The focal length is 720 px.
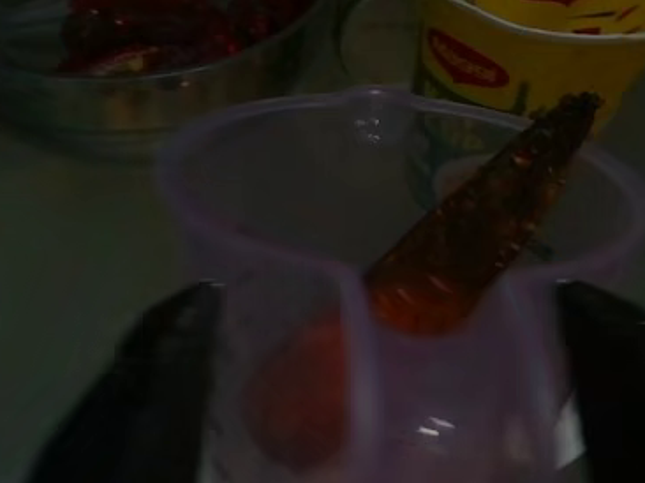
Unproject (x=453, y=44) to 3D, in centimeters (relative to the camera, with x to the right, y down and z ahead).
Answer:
(4.4, -6.6, 23.9)

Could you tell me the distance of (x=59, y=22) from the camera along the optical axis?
1.004ft

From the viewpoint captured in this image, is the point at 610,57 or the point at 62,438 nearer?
the point at 62,438

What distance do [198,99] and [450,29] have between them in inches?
3.88

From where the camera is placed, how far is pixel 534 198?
121 millimetres

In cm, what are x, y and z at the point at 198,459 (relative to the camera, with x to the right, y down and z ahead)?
(-1.7, 3.0, 9.9)

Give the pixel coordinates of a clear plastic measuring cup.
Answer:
[395, 358]

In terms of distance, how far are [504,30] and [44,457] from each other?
0.631 ft

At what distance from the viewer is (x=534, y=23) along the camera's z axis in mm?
278

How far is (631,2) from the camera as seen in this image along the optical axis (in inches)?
9.94

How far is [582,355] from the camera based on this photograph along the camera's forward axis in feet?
0.314

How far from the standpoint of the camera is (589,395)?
0.092 m

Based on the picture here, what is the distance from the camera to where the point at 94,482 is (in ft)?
0.236

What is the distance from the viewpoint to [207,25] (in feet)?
1.086
